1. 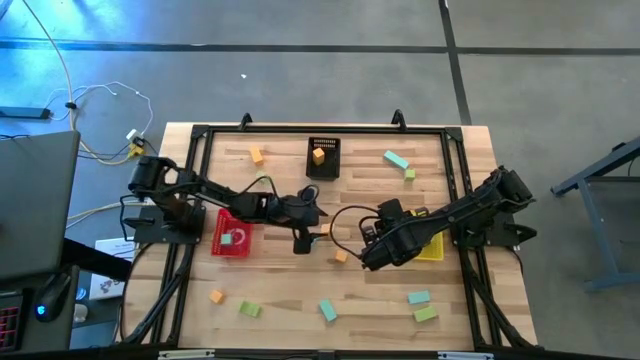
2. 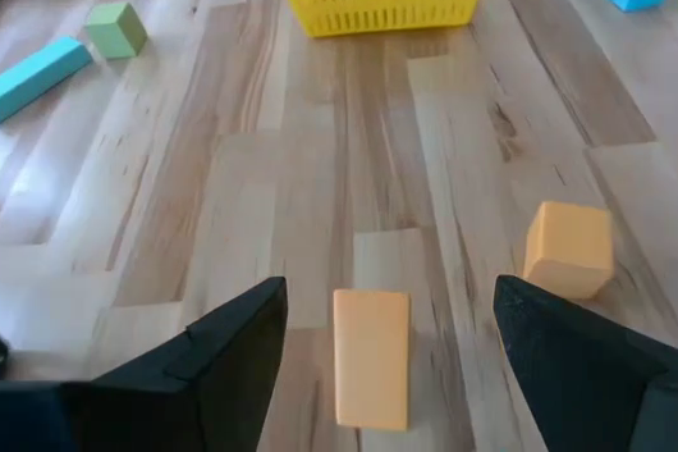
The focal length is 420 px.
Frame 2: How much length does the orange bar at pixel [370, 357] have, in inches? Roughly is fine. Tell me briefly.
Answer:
It's about 2 inches long.
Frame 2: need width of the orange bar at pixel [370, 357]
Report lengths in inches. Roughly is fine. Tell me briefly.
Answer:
Probably around 1 inch.
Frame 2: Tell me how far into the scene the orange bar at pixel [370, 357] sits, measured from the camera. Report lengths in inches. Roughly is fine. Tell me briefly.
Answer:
Looks like 6 inches.
